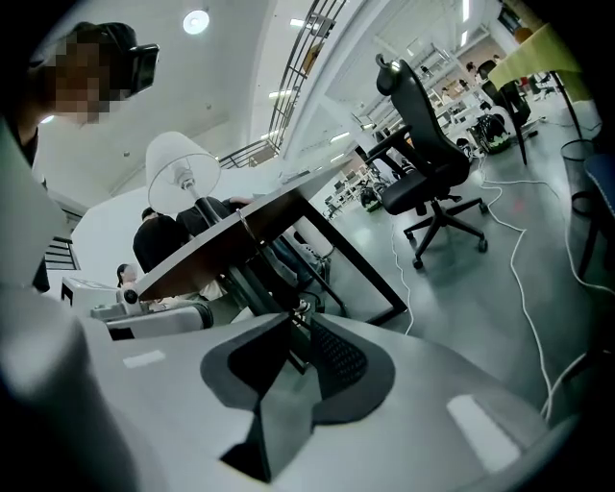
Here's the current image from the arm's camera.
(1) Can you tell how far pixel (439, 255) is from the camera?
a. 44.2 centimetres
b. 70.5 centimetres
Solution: b. 70.5 centimetres
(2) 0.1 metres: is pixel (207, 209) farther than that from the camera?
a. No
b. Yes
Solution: b. Yes
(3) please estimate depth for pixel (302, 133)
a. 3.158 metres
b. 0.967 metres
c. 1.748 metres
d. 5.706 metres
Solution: a. 3.158 metres
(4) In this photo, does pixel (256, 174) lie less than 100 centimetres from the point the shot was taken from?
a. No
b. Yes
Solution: a. No
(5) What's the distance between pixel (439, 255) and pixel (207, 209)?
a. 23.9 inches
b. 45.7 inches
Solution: b. 45.7 inches
